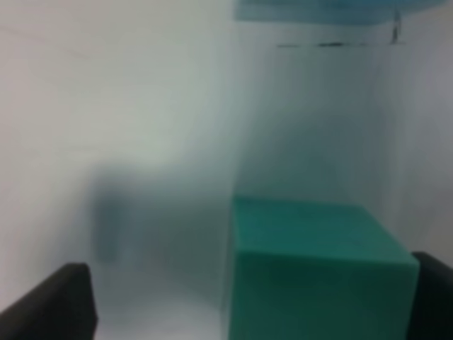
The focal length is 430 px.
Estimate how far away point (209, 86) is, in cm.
12.3
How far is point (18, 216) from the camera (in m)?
0.129
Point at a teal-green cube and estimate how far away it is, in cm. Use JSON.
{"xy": [318, 277], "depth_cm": 9.5}
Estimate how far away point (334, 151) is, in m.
0.128
